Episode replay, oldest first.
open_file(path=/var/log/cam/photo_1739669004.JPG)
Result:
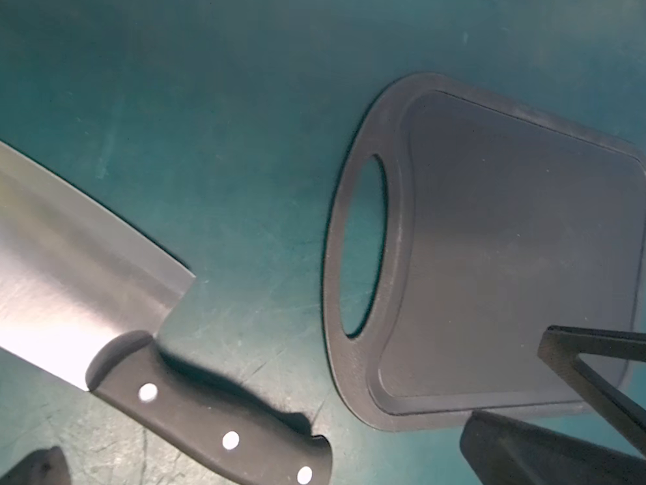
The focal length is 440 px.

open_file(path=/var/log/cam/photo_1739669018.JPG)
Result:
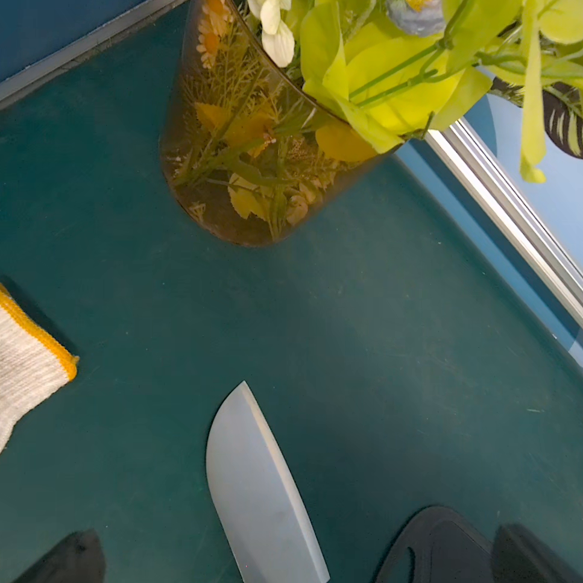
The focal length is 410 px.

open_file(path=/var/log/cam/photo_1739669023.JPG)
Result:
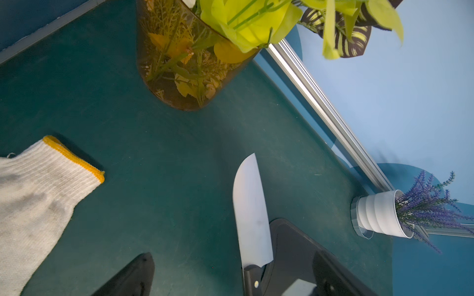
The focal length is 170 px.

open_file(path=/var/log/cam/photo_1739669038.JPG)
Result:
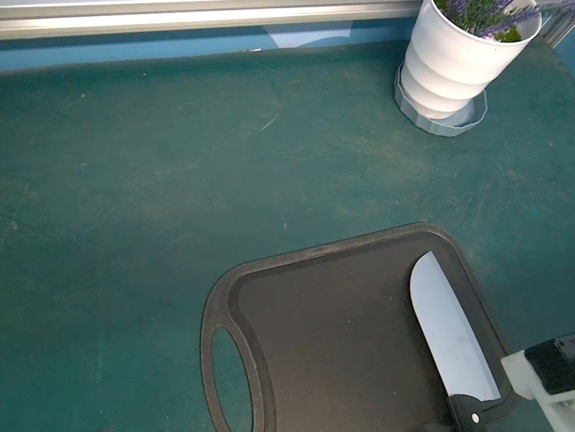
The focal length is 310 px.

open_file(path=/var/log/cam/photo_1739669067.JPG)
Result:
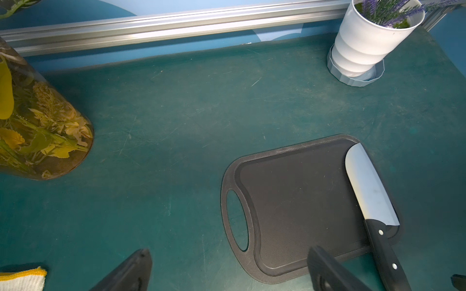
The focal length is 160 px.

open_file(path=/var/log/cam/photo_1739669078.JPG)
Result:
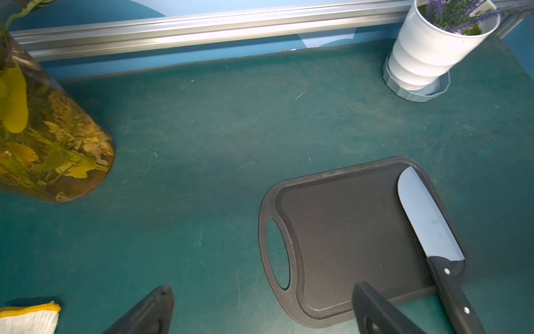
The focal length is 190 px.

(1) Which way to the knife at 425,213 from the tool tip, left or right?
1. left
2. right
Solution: 2
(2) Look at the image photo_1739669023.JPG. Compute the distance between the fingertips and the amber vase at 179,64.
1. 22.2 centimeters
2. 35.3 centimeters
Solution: 1
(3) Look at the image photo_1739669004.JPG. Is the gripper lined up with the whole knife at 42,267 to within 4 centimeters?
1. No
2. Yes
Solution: 1
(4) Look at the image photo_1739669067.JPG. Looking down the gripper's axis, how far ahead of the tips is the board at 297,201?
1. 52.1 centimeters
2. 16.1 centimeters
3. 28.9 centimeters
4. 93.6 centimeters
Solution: 2
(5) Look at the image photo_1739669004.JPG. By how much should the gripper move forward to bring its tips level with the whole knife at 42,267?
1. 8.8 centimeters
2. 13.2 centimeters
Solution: 1
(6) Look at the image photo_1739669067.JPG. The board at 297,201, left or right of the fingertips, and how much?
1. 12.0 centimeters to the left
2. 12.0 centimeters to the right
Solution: 2
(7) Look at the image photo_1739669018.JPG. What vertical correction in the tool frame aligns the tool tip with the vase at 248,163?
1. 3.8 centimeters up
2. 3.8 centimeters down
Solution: 1
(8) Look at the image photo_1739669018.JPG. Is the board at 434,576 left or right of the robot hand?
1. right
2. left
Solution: 1
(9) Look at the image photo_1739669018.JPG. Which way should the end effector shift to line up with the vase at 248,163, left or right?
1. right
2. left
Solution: 2
